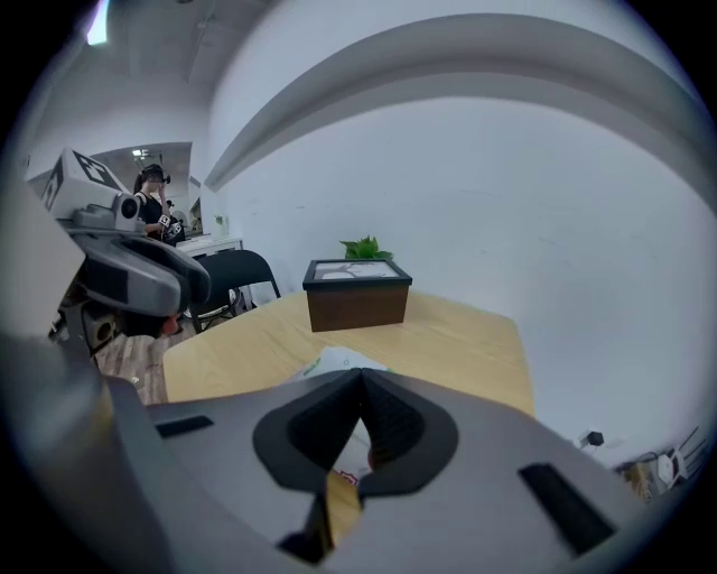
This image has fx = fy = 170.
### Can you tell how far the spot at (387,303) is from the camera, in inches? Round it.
approximately 13 inches

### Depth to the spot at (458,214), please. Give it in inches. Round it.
approximately 16 inches

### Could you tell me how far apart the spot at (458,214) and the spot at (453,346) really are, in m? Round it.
approximately 0.34 meters

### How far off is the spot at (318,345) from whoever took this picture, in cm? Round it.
approximately 30 centimeters

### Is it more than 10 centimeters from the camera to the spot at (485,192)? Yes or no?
yes

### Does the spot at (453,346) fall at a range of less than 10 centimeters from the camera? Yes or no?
no

